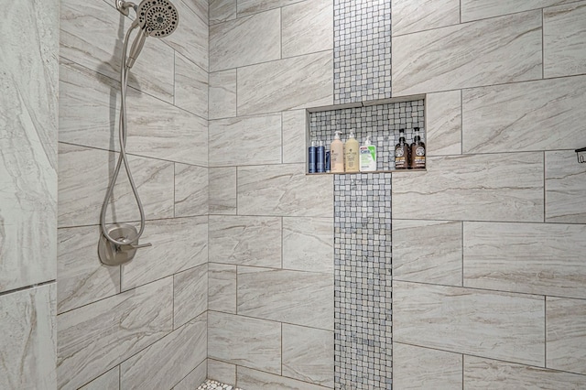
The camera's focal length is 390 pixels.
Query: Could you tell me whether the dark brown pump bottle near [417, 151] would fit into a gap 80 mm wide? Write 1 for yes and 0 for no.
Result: 1
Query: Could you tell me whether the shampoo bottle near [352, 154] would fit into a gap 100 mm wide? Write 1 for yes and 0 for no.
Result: 1
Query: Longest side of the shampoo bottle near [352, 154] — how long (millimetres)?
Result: Around 208 mm
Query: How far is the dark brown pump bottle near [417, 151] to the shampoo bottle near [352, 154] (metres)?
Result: Around 0.318 m
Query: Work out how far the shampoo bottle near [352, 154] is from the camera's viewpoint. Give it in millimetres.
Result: Around 1959 mm
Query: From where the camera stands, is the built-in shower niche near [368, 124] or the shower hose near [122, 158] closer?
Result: The shower hose
